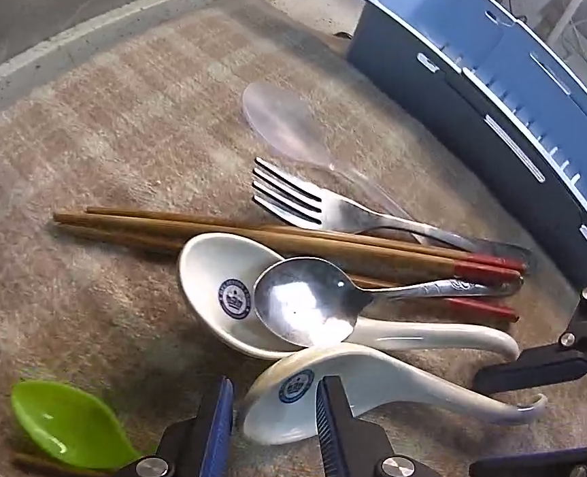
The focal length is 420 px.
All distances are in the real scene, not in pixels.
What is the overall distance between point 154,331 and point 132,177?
6.5 centimetres

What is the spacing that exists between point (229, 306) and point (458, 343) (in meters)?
0.096

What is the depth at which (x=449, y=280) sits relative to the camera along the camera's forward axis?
0.611ft

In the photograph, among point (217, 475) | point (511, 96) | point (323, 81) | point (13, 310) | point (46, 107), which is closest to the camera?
point (217, 475)

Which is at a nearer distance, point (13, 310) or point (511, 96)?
point (13, 310)

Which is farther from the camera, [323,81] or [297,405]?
[323,81]

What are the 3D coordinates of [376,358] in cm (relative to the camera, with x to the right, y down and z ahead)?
(2.8, 3.9, 13.2)

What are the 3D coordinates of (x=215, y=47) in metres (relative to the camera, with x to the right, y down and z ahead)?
(-0.042, -0.108, 0.214)

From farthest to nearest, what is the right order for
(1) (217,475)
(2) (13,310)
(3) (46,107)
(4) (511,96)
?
(4) (511,96)
(3) (46,107)
(2) (13,310)
(1) (217,475)

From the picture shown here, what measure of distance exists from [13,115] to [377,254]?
177 millimetres

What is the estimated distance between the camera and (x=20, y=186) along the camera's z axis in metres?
0.144

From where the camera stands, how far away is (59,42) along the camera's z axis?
0.779ft

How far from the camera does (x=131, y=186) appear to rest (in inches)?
6.29

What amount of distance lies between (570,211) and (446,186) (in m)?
0.080

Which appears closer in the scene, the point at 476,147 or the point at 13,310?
the point at 13,310

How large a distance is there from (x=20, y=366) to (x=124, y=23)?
26.4 centimetres

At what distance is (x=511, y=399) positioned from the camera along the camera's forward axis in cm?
17.7

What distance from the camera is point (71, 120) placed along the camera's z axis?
16.6 centimetres

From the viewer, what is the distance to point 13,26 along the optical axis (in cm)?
20.0

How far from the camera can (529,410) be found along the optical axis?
16.0cm

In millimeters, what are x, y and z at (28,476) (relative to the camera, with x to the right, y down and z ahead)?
(-86, 75, 98)

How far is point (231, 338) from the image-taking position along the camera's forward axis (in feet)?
0.400

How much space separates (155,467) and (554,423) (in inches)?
8.25
